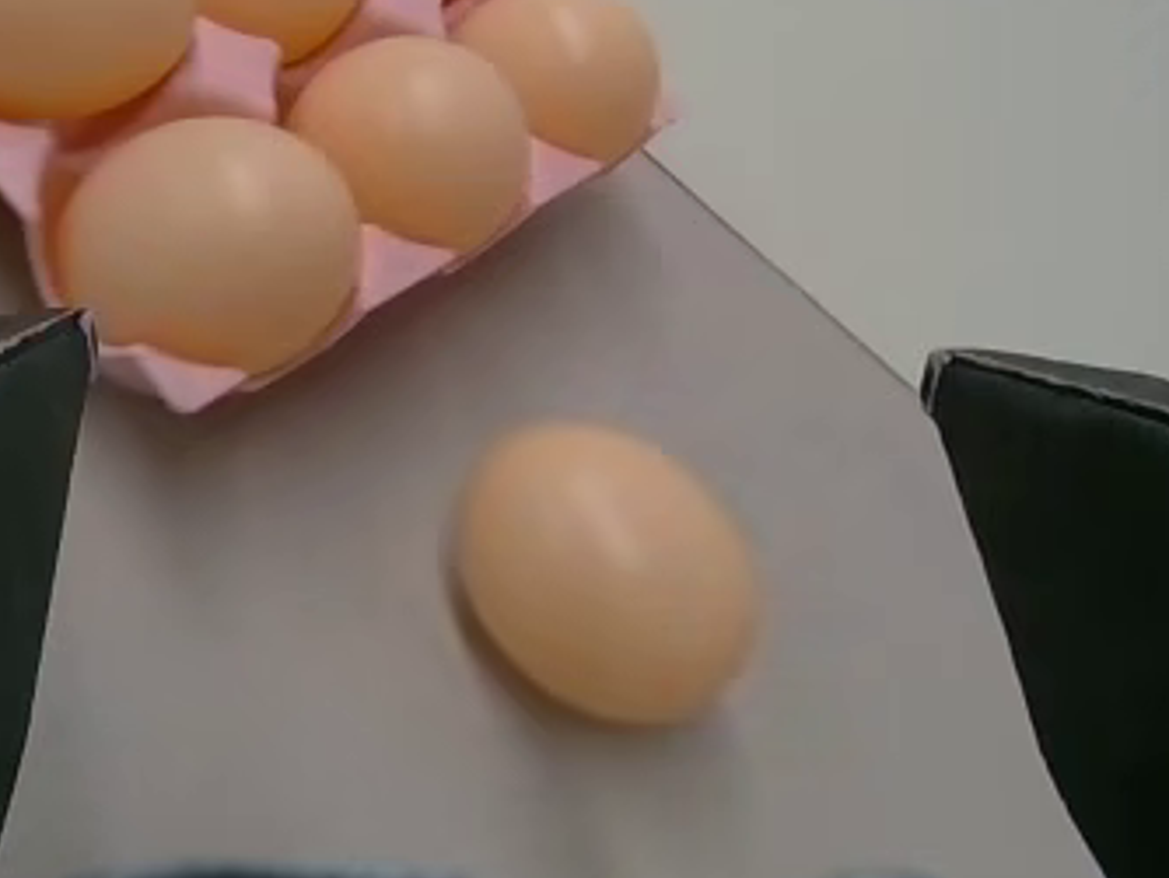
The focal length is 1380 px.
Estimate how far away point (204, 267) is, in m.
0.192
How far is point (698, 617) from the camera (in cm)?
19.4
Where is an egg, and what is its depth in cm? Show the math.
Pixel: (603, 568)
Opposite edges: (469, 483), (743, 665)
Span in the image = √((743 − 469)² + (665 − 483)²) = 329 px
Real span ≈ 4.7 cm
Distance from the camera = focal length × real span / span in the image = 1380 × 4.7 / 329 = 19.7 cm
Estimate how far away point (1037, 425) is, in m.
0.087
